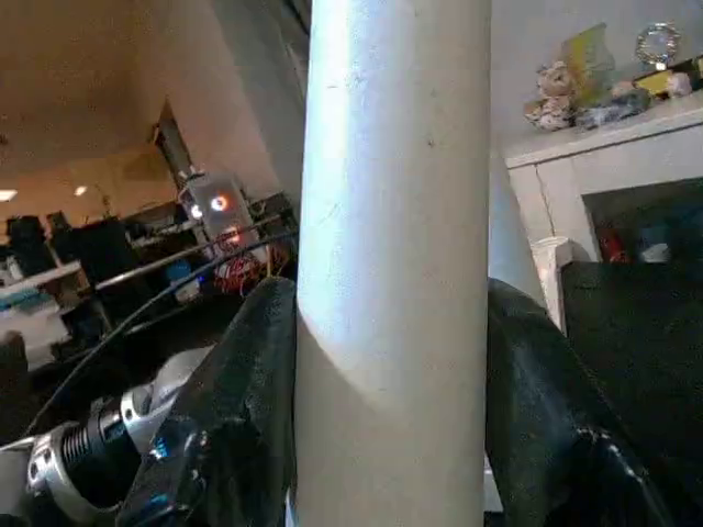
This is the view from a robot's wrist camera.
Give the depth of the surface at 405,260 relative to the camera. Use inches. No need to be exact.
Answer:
3 in
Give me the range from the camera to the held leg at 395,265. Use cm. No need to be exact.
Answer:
8 cm
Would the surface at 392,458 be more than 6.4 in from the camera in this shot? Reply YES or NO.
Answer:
NO
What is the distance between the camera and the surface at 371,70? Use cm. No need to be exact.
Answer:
9 cm
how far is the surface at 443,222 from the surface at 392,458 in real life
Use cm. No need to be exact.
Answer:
4 cm
